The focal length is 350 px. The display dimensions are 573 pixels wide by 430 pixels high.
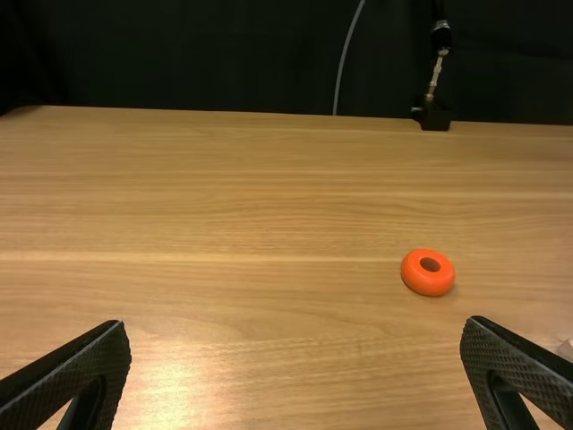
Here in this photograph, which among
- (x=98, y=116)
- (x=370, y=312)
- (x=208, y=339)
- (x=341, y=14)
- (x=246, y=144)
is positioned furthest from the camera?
(x=341, y=14)

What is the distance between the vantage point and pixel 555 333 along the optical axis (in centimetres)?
26.3

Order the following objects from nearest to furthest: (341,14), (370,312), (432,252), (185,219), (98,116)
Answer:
(370,312)
(432,252)
(185,219)
(98,116)
(341,14)

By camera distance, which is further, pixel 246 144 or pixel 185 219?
pixel 246 144

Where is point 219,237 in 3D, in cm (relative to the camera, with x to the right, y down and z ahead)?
(-6.6, 2.3, 33.0)

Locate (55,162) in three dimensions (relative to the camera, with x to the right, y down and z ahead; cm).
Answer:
(-28.4, -6.1, 42.2)

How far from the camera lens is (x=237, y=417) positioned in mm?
203

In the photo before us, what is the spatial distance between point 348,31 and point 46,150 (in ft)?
1.65

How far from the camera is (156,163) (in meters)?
0.43

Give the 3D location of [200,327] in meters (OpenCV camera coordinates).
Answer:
(-0.064, 0.082, 0.250)

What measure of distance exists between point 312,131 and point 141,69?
33.4 centimetres

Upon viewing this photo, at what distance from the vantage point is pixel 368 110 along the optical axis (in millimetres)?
687

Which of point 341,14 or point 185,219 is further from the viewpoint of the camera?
point 341,14

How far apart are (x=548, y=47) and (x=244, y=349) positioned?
2.539 feet

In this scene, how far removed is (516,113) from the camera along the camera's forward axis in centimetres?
72.0

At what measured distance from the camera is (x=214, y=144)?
0.48 meters

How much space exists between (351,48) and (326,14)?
0.07 meters

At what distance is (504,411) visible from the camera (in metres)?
0.07

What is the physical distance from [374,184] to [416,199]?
2.02 inches

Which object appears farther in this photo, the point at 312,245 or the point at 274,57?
the point at 274,57

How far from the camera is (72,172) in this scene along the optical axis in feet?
1.33

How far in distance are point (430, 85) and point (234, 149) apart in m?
0.35

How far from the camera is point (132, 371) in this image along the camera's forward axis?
0.22 m
